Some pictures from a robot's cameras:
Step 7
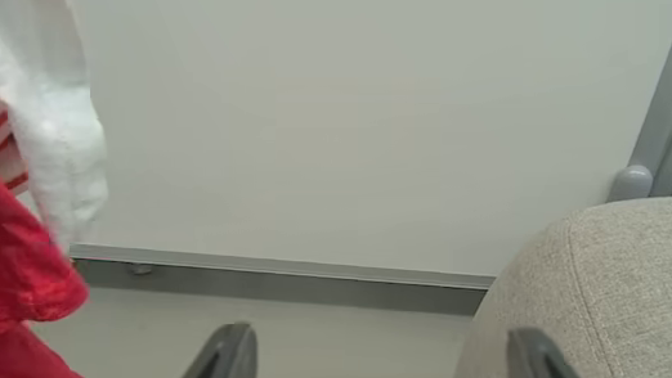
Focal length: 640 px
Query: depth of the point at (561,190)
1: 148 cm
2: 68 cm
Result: 2
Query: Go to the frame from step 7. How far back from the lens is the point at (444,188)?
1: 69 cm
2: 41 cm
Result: 1
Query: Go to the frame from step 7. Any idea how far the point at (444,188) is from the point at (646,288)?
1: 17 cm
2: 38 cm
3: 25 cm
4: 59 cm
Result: 2
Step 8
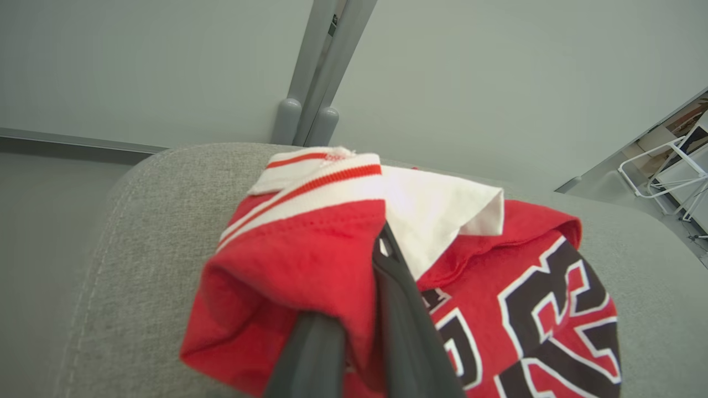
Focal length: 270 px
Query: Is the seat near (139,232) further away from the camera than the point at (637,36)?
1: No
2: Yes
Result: 1
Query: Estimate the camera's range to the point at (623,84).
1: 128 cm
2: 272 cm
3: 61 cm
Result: 3
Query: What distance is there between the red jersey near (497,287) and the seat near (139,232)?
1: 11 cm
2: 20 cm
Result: 2
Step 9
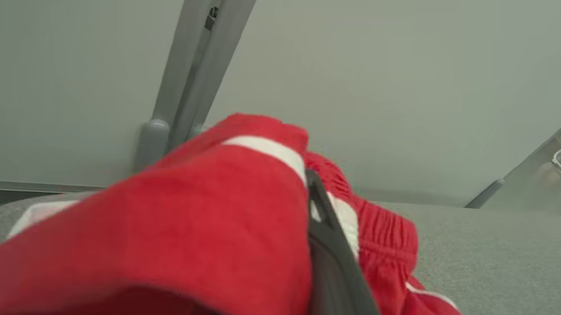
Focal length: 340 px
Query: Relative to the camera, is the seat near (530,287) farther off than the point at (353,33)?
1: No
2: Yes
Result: 1
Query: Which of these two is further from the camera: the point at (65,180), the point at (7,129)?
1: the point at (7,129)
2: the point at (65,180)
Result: 2
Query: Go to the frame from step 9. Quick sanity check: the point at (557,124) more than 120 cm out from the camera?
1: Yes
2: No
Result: 2
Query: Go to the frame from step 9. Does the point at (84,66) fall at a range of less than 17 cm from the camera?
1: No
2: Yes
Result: 1
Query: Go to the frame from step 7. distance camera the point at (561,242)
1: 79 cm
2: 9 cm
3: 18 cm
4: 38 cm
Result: 4
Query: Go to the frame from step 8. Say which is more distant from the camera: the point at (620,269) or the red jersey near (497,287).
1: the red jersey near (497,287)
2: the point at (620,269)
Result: 2
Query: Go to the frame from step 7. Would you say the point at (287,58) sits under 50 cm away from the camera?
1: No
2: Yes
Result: 1
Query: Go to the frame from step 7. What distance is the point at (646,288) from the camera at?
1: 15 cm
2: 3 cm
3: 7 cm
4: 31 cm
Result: 4
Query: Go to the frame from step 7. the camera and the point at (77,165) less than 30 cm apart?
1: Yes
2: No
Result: 1
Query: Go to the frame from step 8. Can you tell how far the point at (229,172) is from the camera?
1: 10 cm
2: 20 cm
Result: 2
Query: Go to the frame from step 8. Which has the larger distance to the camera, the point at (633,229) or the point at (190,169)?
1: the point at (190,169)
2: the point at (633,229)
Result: 2
